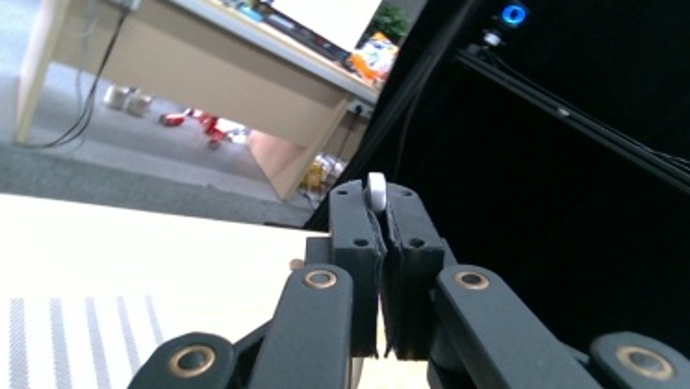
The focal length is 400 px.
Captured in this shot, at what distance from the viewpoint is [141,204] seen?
147.6 centimetres

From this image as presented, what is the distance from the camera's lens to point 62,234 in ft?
1.114

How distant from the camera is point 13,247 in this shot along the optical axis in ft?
0.997

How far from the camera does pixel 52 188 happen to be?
1283 mm

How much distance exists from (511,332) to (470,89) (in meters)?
1.538

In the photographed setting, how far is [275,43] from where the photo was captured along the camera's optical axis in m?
1.573

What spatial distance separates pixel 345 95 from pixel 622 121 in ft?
3.706

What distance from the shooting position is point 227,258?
1.446ft

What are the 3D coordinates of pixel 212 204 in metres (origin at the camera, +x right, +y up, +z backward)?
(-0.579, -0.044, -1.740)

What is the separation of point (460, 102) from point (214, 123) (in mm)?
1444

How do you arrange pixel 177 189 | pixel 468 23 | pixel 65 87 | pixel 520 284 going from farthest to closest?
pixel 65 87 → pixel 177 189 → pixel 468 23 → pixel 520 284

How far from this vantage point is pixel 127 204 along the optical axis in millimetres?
1429

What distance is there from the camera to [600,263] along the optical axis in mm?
1120

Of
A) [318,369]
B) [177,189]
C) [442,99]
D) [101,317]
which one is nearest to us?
[318,369]

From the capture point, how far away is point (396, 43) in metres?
2.253

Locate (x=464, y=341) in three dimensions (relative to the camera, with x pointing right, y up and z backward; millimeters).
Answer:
(18, -23, -62)

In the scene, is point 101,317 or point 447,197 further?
point 447,197

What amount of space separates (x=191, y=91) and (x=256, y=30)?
345 mm

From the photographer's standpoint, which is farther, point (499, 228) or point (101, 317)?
point (499, 228)

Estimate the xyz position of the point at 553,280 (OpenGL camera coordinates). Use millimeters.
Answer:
(615, -255, -1197)

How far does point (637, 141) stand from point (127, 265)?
1246 millimetres

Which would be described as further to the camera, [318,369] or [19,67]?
[19,67]

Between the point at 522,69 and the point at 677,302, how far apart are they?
81.1 centimetres
